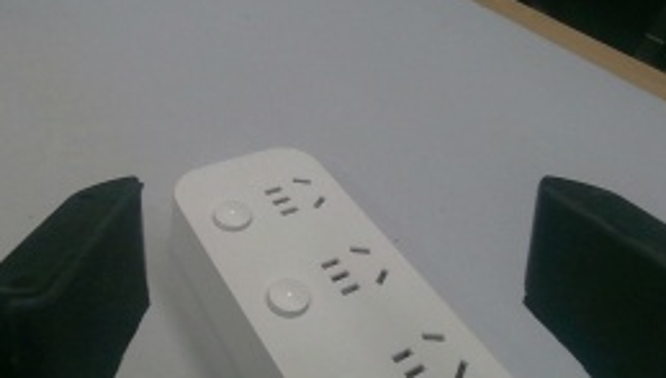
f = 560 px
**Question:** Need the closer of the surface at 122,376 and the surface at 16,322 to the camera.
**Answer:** The surface at 16,322.

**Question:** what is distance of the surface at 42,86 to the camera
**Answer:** Approx. 296 millimeters.

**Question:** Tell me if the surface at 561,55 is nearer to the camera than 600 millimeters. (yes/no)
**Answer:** Yes.

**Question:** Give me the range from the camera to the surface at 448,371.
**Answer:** Approx. 184 millimeters.

